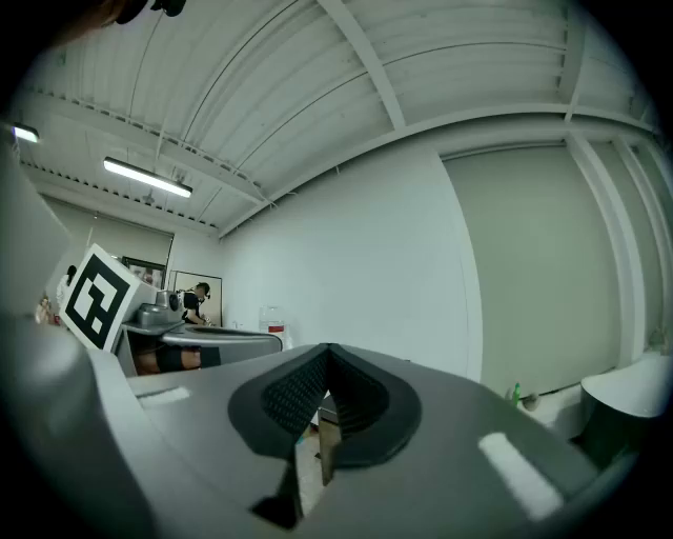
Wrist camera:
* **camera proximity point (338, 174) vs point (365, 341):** point (365, 341)
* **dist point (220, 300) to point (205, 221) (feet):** 5.8
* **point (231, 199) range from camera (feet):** 7.5
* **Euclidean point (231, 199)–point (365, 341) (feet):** 9.4
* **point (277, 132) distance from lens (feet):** 4.2
